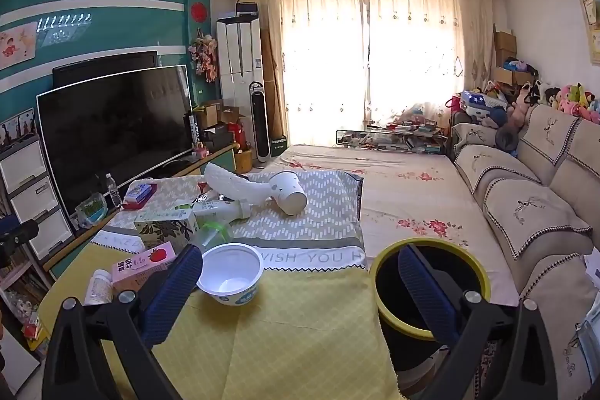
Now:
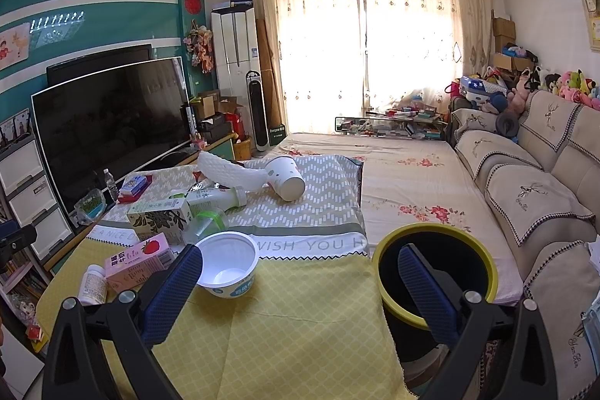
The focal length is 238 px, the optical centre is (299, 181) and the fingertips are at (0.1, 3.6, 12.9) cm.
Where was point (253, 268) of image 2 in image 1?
[258, 278]
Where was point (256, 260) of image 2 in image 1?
[261, 271]
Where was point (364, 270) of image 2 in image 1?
[362, 282]
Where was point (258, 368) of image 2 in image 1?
[261, 371]
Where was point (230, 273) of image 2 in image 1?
[235, 282]
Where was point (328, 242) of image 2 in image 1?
[328, 255]
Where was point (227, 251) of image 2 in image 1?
[232, 261]
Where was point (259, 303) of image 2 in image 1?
[262, 311]
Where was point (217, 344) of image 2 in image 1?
[222, 349]
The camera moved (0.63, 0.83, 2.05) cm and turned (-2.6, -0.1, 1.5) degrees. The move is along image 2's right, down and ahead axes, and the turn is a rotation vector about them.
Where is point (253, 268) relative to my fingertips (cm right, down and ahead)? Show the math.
Match in image 1: (258, 278)
Lens distortion: small
With the camera's turn undone = (258, 278) rotated by (2.6, 0.1, -1.5) degrees = (261, 267)
Parallax in x = 261 - 253 = 8 px, too small to triangulate
Depth by eye ~ 26.2 cm
Right of the camera ~ -5.4 cm
Down from the camera ~ 10.2 cm
From the fingertips = (right, down, depth) - fingertips = (-5.4, 10.2, 26.2) - (0.1, 3.6, 12.9) = (-5.5, 6.6, 13.3) cm
If I closed now, would that point be between the fingertips? no
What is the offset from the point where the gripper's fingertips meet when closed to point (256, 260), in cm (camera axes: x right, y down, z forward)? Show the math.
Match in image 1: (261, 271)
Lens distortion: small
With the camera's turn undone = (261, 271) rotated by (2.6, 0.1, -1.5) degrees = (264, 260)
Parallax in x = 264 - 256 = 8 px, too small to triangulate
Depth by eye ~ 27.2 cm
Right of the camera ~ -5.2 cm
Down from the camera ~ 9.5 cm
From the fingertips = (right, down, depth) - fingertips = (-5.2, 9.5, 27.2) - (0.1, 3.6, 12.9) = (-5.3, 5.9, 14.3) cm
If I closed now, would that point be between the fingertips? no
